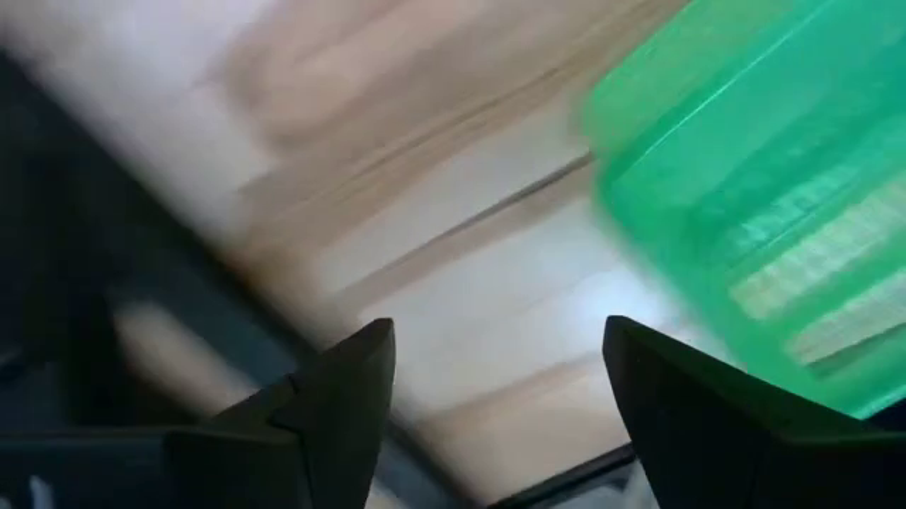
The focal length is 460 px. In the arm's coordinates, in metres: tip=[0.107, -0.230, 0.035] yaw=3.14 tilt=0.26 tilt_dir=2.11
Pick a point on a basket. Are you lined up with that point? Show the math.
Basket: at (765, 212)
Going straight down, the gripper lands at: (465, 229)
Error right in the picture ≈ 0.108 m
Error up in the picture ≈ 0.000 m
Picture right, in the arm's axes = (cos(yaw), sin(yaw)) = (cos(3.14), sin(3.14)) = (-1.000, 0.002)
Picture up, in the arm's axes = (-sin(yaw), cos(yaw)) = (-0.002, -1.000)
Move = error right × picture right + error up × picture up = 0.108 × (-1.000, 0.002) + 0.000 × (-0.002, -1.000) = (-0.108, 0.000) m
Goal = tip + move = (0.107, -0.230) + (-0.108, 0.000) = (-0.001, -0.230) m
Length of the move = √((-0.108)² + 0.000²) = 0.108 m
Lined up (within 0.02 m)? 0.108 ≥ 0.02, so no
